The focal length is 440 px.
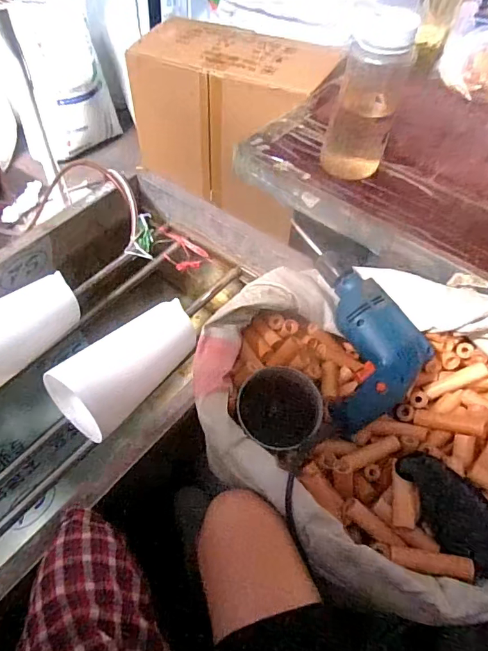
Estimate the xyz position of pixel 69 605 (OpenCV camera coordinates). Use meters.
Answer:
(-0.171, 0.275, 0.391)

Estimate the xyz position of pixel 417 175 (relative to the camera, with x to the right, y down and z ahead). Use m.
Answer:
(0.268, -0.230, 0.775)

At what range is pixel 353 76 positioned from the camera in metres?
0.680

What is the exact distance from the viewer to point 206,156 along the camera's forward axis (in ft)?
3.518

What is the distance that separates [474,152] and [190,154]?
58.0 centimetres

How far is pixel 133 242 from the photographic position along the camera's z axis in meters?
0.916

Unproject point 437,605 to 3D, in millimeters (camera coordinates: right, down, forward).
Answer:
(189, 281, 438)

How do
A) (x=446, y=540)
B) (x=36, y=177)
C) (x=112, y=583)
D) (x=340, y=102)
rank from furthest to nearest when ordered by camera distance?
1. (x=36, y=177)
2. (x=340, y=102)
3. (x=446, y=540)
4. (x=112, y=583)

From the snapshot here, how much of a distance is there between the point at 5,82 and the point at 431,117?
4.683 ft

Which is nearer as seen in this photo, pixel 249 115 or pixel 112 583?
pixel 112 583

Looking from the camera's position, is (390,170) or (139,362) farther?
(390,170)

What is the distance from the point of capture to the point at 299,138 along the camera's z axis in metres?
0.812

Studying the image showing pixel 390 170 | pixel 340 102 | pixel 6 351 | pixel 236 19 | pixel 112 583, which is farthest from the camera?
pixel 236 19

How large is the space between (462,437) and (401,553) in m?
0.169

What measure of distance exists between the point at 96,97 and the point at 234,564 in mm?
1732

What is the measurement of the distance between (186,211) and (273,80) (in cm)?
30.7

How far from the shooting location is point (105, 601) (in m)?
0.410

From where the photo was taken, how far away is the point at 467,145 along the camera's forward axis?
2.714ft

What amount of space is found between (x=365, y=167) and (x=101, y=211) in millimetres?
501

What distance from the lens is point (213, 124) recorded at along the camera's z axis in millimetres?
1026

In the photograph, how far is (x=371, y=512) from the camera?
51.0cm

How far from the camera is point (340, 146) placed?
0.733 meters

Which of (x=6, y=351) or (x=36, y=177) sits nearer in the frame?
(x=6, y=351)
